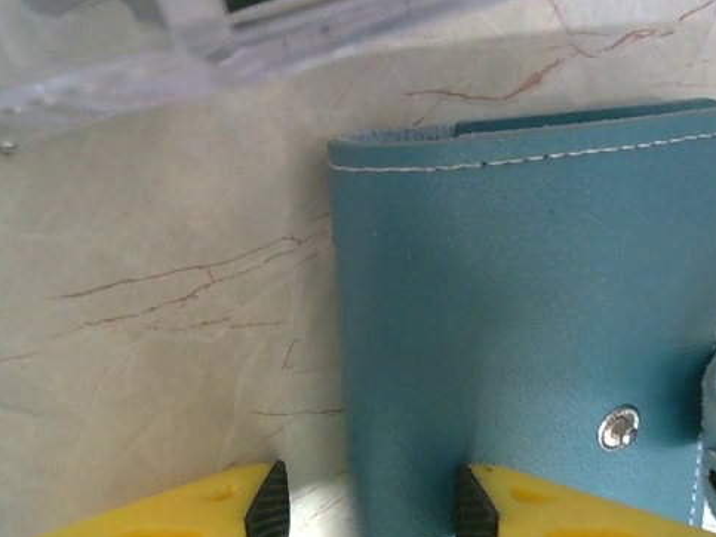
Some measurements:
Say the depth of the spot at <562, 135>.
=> Close to 8 cm.
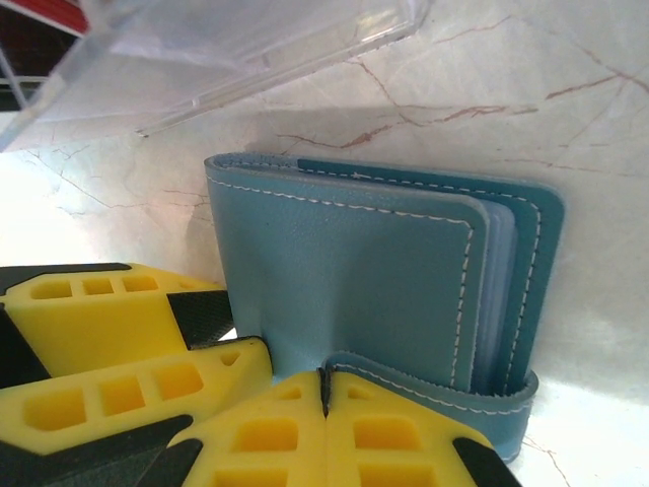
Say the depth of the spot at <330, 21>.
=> Close to 8 cm.
